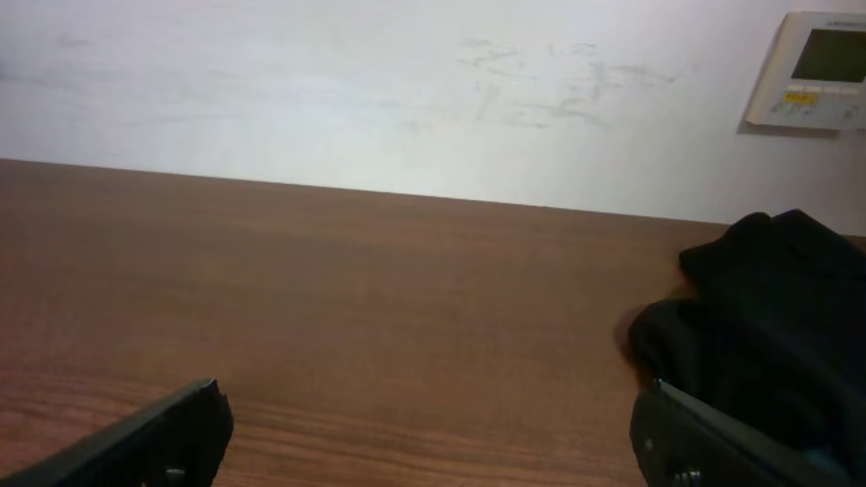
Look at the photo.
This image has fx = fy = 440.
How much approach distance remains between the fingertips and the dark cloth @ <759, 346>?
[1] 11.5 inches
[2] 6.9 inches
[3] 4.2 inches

2

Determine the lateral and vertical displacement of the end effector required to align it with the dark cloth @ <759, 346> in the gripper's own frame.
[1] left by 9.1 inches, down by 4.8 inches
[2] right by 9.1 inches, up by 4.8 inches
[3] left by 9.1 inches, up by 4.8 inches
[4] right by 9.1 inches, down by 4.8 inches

4

